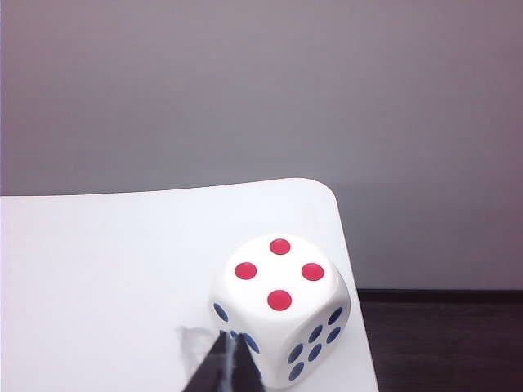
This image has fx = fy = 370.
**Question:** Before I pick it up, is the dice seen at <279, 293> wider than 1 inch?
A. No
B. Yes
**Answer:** B

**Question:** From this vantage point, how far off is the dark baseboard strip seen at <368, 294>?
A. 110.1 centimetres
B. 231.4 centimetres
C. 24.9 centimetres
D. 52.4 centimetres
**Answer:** A

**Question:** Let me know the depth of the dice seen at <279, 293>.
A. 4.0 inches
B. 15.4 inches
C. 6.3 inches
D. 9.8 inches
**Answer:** D

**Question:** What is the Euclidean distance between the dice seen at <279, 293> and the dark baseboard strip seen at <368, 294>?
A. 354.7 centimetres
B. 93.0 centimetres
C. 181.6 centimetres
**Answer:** B

